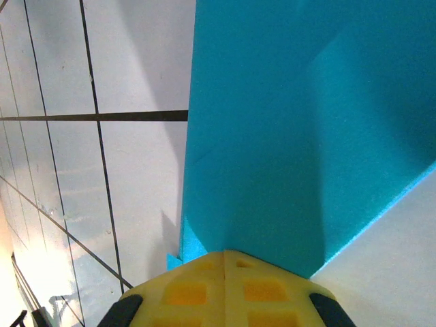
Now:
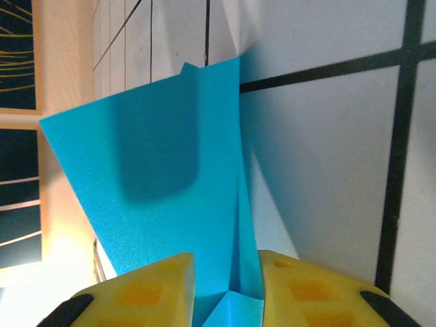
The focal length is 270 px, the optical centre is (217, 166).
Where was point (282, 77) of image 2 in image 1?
[158, 114]
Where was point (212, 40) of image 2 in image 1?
[94, 63]
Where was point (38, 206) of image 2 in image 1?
out of view
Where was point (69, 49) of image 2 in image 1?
out of view
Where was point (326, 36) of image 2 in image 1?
[185, 85]
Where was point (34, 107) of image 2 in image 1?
out of view
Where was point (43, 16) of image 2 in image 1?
out of view
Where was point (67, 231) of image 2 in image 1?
out of view
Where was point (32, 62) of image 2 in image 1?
out of view
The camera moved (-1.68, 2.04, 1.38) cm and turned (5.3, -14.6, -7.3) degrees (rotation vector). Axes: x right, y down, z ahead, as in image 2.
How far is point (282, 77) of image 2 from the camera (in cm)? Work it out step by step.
In image 1: (158, 114)
Lens distortion: small
Corrected for the turn = (158, 114) rotated by (-5.3, 14.6, 7.3) degrees = (233, 138)
Disparity in y = 138 - 77 = 61 px
Pixels from centre = 138 - 166 = -28 px
Depth = (focal length * move down - pixels from centre * move ahead) / disparity = (270 * 2.04 - (-28) * 1.38) / 61 = (550.8 - (-38.64)) / 61 = 589.44 / 61 = 9.7 cm
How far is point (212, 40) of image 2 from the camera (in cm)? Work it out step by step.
In image 1: (94, 63)
Lens distortion: small
Corrected for the turn = (94, 63) rotated by (-5.3, 14.6, 7.3) degrees = (183, 88)
Disparity in y = 88 - 40 = 48 px
Pixels from centre = 88 - 166 = -78 px
Depth = (focal length * move down - pixels from centre * move ahead) / disparity = (270 * 2.04 - (-78) * 1.38) / 48 = (550.8 - (-107.64)) / 48 = 658.44 / 48 = 13.7 cm
